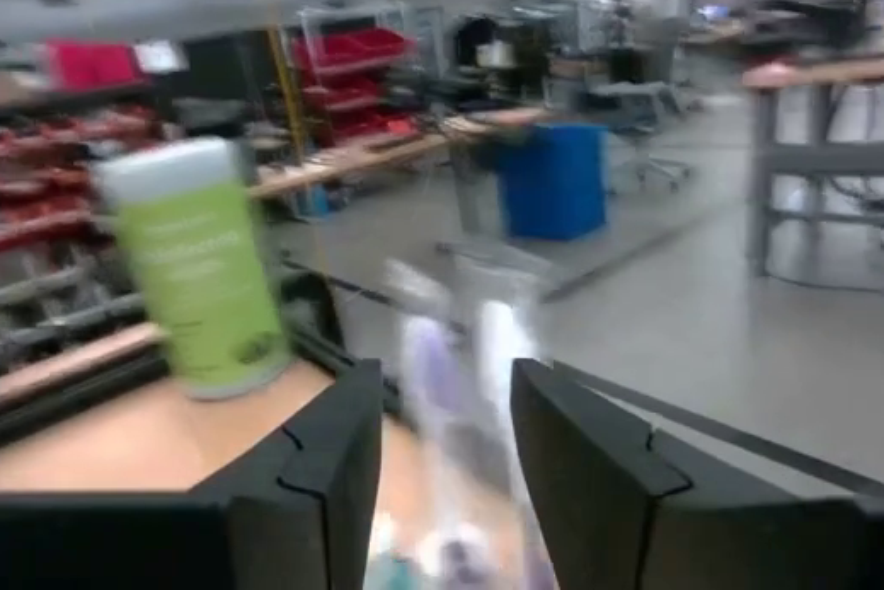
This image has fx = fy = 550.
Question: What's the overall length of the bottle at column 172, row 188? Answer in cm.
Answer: Approximately 21.2 centimeters

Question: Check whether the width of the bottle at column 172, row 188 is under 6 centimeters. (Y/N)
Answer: N

